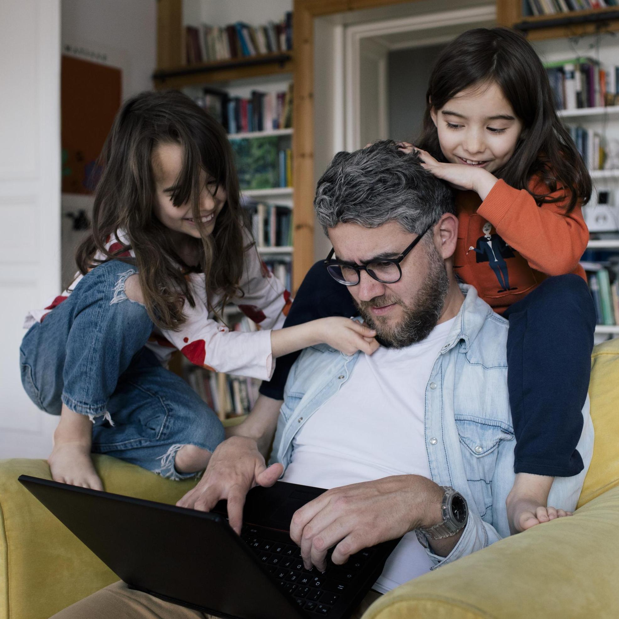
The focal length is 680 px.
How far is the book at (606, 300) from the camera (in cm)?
370.3
